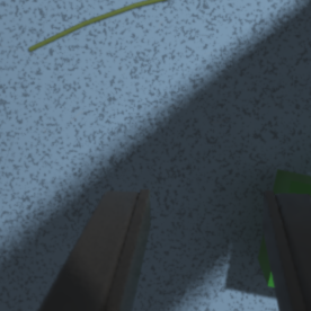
What distance is the spot at pixel (195, 202) from the camera at? Tell me briefly. -> It's about 14.5 inches away.
How far off is the spot at pixel (240, 101) from whoever took this picture? Tell me briefly. -> 14.2 inches, roughly.
Distance of the spot at pixel (233, 132) from the lens? Tell me briefly. -> I'd say 14.3 inches.
Depth estimate for the spot at pixel (42, 15), please. Tell me briefly. -> About 14.4 inches.
Find the distance between the spot at pixel (195, 202) and the spot at pixel (122, 59). Tell me briefly. -> roughly 4.2 inches
Now find how far the spot at pixel (275, 75) is from the spot at pixel (240, 101). Tell me briefly. -> My estimate is 1.1 inches.
